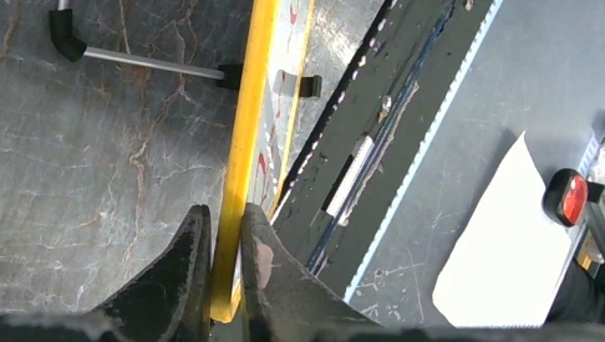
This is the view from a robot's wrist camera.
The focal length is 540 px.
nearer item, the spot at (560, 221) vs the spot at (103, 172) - The spot at (103, 172)
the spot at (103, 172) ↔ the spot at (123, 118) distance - 3 cm
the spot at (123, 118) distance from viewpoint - 28 cm
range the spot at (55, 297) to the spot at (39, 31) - 14 cm
